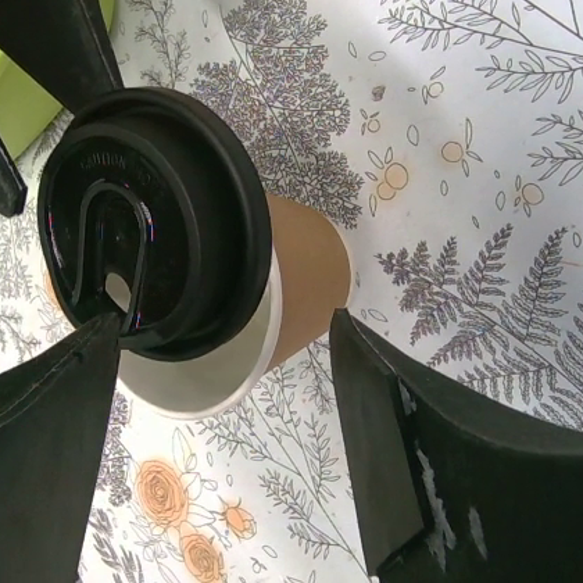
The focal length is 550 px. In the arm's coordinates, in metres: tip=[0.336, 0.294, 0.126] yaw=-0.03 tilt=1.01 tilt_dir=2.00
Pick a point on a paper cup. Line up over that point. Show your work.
Paper cup: pixel (310, 274)
Where the gripper would land: (242, 322)
Error right in the picture ≈ -0.006 m, ignoring height (the point only appears right of the landing spot because of the viewpoint)
Error up in the picture ≈ 0.012 m
Picture right, in the arm's axes = (cos(yaw), sin(yaw)) = (cos(-0.03), sin(-0.03)) = (1.000, -0.030)
Picture up, in the arm's axes = (-sin(yaw), cos(yaw)) = (0.030, 1.000)
Move = error right × picture right + error up × picture up = -0.006 × (1.000, -0.030) + 0.012 × (0.030, 1.000) = (-0.006, 0.012) m
Goal = tip + move = (0.336, 0.294) + (-0.006, 0.012) = (0.330, 0.306) m
Length of the move = √((-0.006)² + 0.012²) = 0.013 m
Already lined up (within 0.02 m)? 0.013 < 0.02, so yes
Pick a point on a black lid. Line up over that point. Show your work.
Black lid: pixel (153, 200)
Where the gripper would land: (242, 322)
Error right in the picture ≈ -0.018 m
Error up in the picture ≈ 0.034 m
Picture right, in the arm's axes = (cos(yaw), sin(yaw)) = (cos(-0.03), sin(-0.03)) = (1.000, -0.030)
Picture up, in the arm's axes = (-sin(yaw), cos(yaw)) = (0.030, 1.000)
Move = error right × picture right + error up × picture up = -0.018 × (1.000, -0.030) + 0.034 × (0.030, 1.000) = (-0.017, 0.035) m
Goal = tip + move = (0.336, 0.294) + (-0.017, 0.035) = (0.319, 0.329) m
Length of the move = √((-0.017)² + 0.035²) = 0.039 m
Already lined up (within 0.02 m)? 0.039 ≥ 0.02, so no
